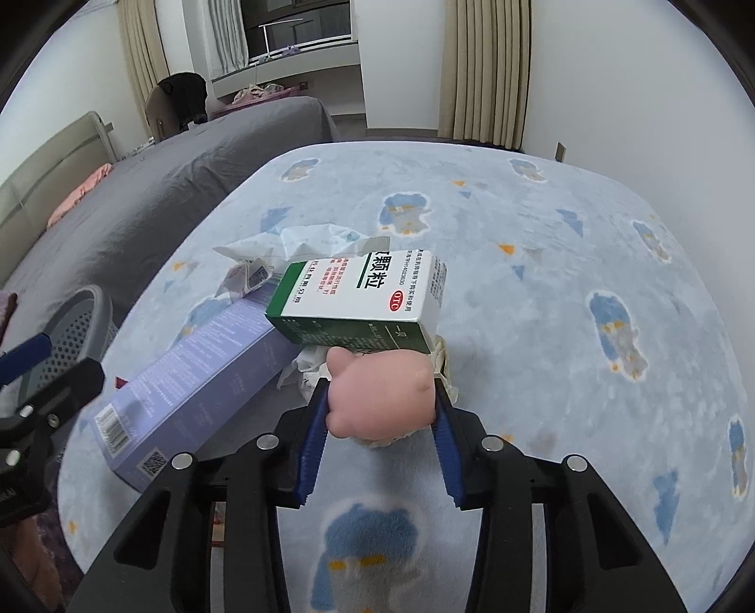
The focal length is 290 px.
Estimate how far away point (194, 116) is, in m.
1.314
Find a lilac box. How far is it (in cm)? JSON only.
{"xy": [179, 401], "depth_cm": 10.5}
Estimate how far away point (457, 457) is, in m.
0.071
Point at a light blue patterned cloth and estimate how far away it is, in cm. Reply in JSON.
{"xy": [583, 328], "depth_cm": 18.0}
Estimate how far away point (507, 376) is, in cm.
16.6
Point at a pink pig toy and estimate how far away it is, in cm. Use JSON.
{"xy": [381, 396], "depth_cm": 9.4}
